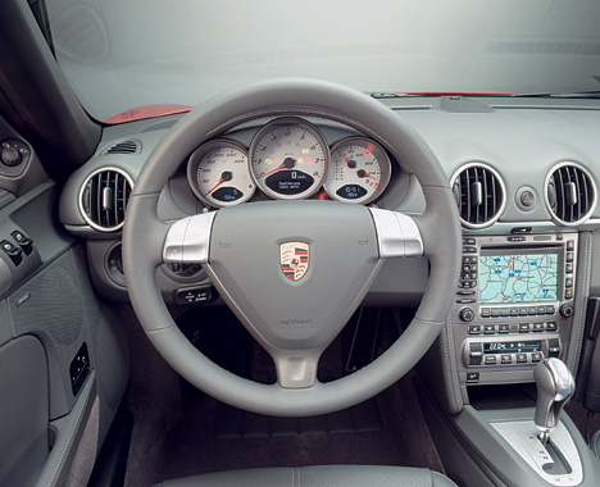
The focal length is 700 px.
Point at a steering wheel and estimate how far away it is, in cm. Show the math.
Pixel: (303, 228)
Endpoints: (123, 262), (459, 249)
Apparent span = √((459 - 123)² + (262 - 249)²) = 336 px
True span ≈ 38.1 cm
Depth = focal length × true span / apparent span = 700 × 38.1 / 336 = 79.4 cm
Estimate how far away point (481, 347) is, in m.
0.991
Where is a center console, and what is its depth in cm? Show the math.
Pixel: (513, 305)
Endpoints: (481, 383), (541, 235)
Apparent span = √((541 - 481)² + (383 - 235)²) = 160 px
True span ≈ 22.5 cm
Depth = focal length × true span / apparent span = 700 × 22.5 / 160 = 98.4 cm
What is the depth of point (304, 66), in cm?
112.4
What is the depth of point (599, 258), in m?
1.002
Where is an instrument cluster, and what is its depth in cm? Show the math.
Pixel: (287, 165)
Endpoints: (187, 168), (390, 163)
Apparent span = √((390 - 187)² + (168 - 163)²) = 203 px
True span ≈ 27.0 cm
Depth = focal length × true span / apparent span = 700 × 27.0 / 203 = 93.1 cm
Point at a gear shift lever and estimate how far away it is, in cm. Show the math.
Pixel: (551, 394)
Endpoints: (544, 442), (557, 359)
Apparent span = √((557 - 544)² + (442 - 359)²) = 84 px
True span ≈ 10.5 cm
Depth = focal length × true span / apparent span = 700 × 10.5 / 84 = 87.5 cm
